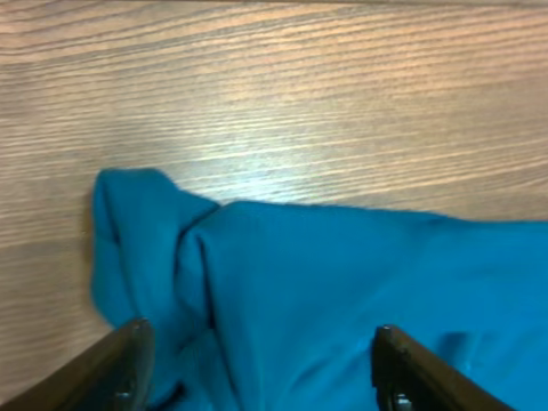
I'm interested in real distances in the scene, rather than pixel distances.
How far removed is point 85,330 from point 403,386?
222 millimetres

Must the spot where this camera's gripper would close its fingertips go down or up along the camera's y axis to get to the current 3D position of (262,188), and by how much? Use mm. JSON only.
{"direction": "up", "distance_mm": 46}

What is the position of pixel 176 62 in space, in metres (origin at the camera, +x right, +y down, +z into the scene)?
(-0.072, -0.105, 0.269)

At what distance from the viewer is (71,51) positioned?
0.250m

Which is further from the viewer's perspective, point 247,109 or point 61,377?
point 247,109

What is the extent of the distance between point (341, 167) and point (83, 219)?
19.2 centimetres

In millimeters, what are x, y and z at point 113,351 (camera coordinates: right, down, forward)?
(-32, 29, 73)

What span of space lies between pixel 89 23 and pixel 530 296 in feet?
1.371

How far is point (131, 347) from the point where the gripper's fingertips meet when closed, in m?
0.032

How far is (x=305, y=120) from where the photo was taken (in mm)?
292

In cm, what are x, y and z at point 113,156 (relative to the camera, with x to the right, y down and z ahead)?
(-11.0, -3.3, 25.1)

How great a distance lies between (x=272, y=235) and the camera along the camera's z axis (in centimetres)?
26.1

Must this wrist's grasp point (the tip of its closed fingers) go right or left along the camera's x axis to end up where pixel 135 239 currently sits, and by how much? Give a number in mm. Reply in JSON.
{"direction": "left", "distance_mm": 81}

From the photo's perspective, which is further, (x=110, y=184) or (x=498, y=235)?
(x=498, y=235)

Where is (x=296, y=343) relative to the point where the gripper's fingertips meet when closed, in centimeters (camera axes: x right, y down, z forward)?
(1.8, 5.9, 15.6)

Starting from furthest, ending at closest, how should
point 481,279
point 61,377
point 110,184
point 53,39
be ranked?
point 481,279 > point 53,39 > point 110,184 > point 61,377

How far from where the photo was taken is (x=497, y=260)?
32.3 centimetres

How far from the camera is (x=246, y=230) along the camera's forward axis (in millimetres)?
256

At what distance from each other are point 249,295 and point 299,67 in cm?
18.0

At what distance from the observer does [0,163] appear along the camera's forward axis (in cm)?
23.2

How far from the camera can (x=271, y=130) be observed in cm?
28.4

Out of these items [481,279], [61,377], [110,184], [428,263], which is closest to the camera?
[61,377]

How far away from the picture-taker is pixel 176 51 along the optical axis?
0.270 metres

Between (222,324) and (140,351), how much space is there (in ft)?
0.514

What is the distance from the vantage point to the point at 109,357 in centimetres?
7.0

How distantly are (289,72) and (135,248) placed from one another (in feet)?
0.581

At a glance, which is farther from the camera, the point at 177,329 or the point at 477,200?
the point at 477,200
